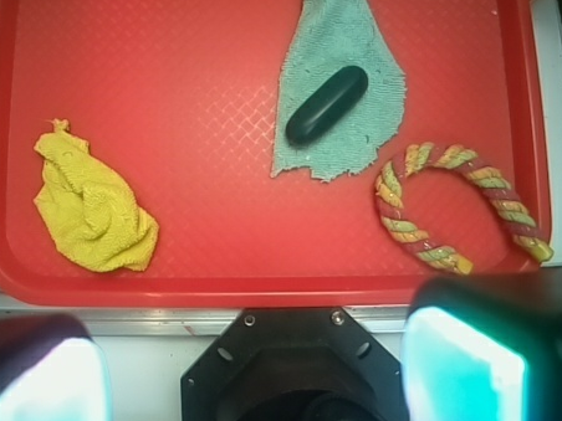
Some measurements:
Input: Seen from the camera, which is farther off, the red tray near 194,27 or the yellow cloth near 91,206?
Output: The red tray
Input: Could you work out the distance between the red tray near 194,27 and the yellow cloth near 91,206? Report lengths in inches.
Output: 6.0 inches
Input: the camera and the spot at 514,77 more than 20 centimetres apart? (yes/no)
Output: Yes
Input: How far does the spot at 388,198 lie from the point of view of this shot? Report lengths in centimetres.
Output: 29.1 centimetres
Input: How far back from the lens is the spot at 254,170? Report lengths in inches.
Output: 11.5 inches
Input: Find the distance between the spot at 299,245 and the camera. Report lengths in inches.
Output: 11.6 inches
